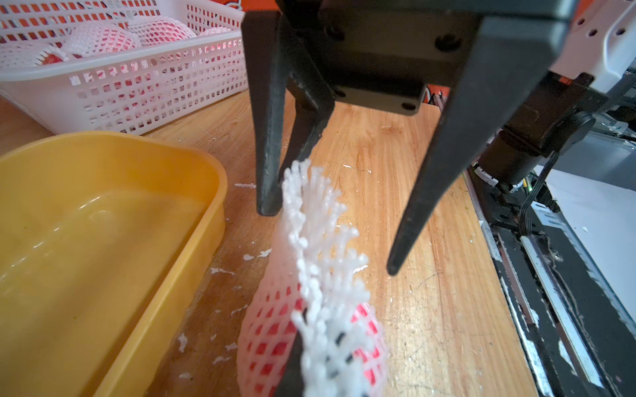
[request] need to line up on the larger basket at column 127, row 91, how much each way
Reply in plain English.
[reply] That's 8.7 inches to the left and 2.7 inches up.
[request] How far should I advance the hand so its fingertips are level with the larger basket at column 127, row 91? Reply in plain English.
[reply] 8.3 inches.
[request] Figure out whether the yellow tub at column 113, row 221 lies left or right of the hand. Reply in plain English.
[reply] The answer is left.
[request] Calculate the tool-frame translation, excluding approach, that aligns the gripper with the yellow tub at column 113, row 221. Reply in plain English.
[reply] In the end effector's frame, pointing the fingers straight at the yellow tub at column 113, row 221 calls for a shift of 7.6 inches to the left and 1.1 inches down.
